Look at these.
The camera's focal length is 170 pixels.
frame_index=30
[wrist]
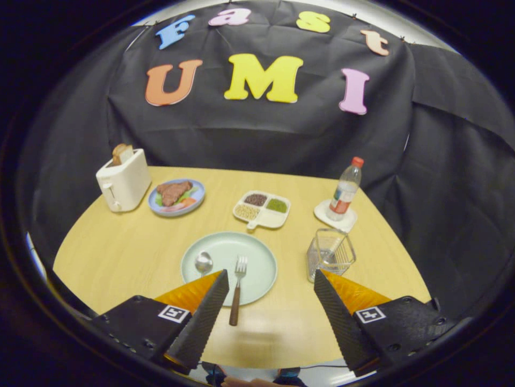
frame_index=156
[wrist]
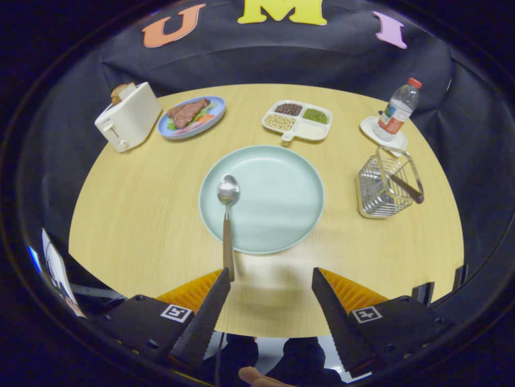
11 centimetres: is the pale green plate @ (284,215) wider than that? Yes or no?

Yes

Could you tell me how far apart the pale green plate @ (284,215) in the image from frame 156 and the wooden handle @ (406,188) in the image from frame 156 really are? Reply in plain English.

Estimated: 19.5 centimetres.

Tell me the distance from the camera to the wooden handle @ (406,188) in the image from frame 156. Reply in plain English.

I'd estimate 19.4 centimetres.

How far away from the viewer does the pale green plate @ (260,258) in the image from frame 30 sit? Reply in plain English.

36.8 centimetres or so.

